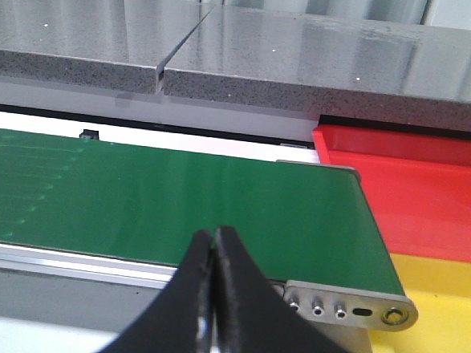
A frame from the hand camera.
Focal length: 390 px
fingertip move to the yellow tray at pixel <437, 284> ... 18.6 centimeters to the right, then 14.8 centimeters down, then 16.9 centimeters forward.
left or right from the gripper to the green conveyor belt ... Left.
the green conveyor belt axial distance ahead of gripper ... 18.0 centimeters.
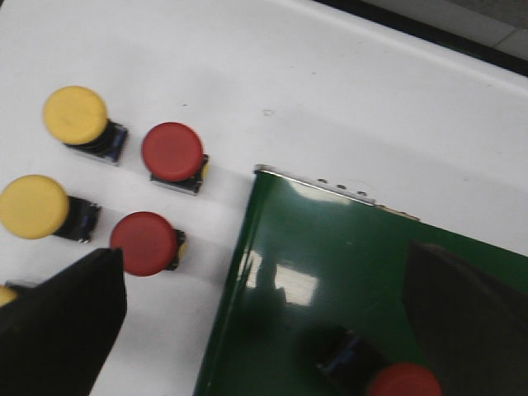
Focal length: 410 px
fingertip move to the red cap at pixel <402, 379> ... 6.5 centimeters to the right, then 8.2 centimeters down, then 4.9 centimeters forward.
left or right from the gripper to the yellow button at pixel <34, 202> ... Left.
the red button at pixel <171, 148> axial distance ahead of gripper ... 14.8 centimeters.
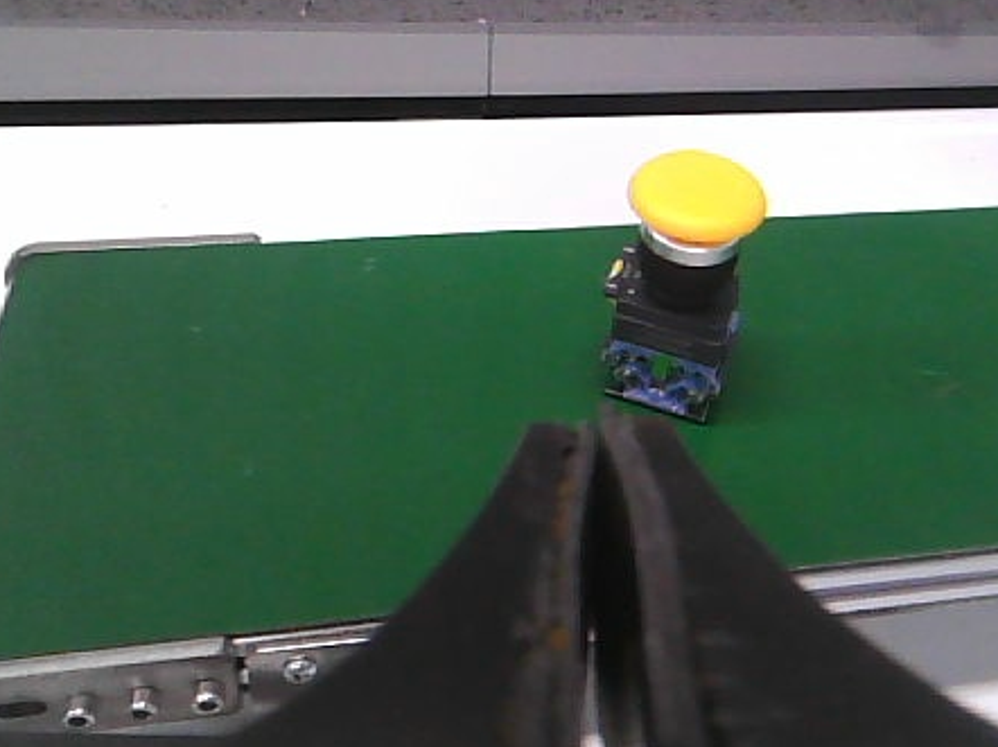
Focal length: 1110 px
left or right from the gripper to the green conveyor belt ... Left.
the yellow button at pixel <694, 197> axial distance ahead of gripper ... 19.8 centimeters.
